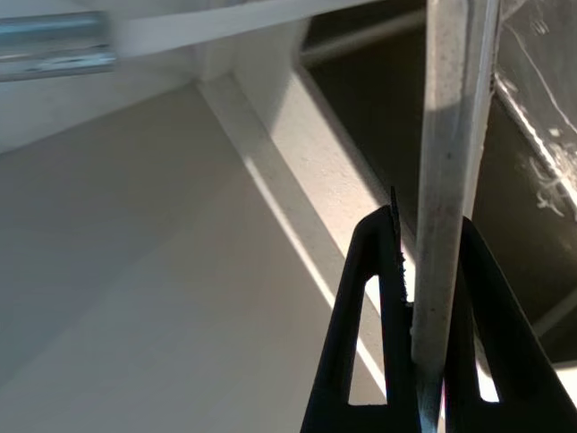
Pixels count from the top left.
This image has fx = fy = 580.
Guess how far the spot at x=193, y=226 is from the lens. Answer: Maybe 733 mm.
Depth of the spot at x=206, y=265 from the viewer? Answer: 722 mm from the camera.
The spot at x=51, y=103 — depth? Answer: 679 mm, roughly.
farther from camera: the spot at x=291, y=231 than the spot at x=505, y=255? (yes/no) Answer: Yes
